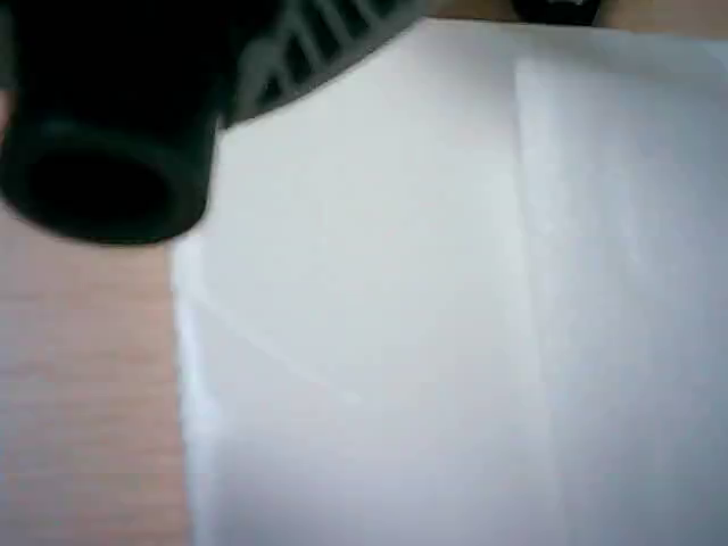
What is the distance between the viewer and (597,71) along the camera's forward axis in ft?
0.545

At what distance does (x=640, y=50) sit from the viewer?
16.3 cm

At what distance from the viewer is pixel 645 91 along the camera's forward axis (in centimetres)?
16.8

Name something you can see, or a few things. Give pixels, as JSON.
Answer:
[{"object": "black sleeve", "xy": [109, 149]}]

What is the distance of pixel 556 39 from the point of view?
16.3 centimetres

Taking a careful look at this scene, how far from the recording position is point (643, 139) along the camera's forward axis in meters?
0.175

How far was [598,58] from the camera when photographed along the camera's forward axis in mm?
164

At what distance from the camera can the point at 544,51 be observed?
6.48 inches
